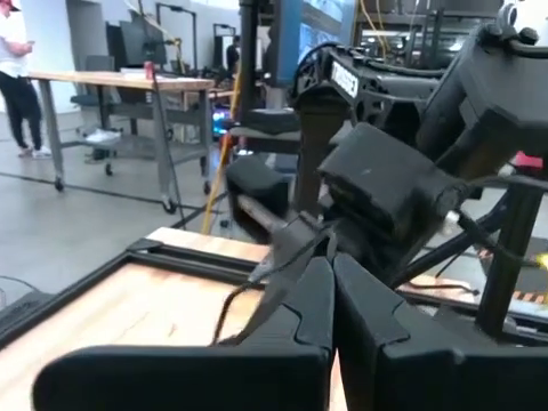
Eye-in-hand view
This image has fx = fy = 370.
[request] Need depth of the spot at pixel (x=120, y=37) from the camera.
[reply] about 3678mm
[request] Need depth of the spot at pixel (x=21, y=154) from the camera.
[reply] about 4225mm
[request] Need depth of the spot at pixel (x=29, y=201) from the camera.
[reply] about 3147mm
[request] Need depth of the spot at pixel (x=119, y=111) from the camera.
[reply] about 3566mm
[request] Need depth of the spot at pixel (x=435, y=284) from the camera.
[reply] about 760mm
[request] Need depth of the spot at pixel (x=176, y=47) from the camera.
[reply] about 3908mm
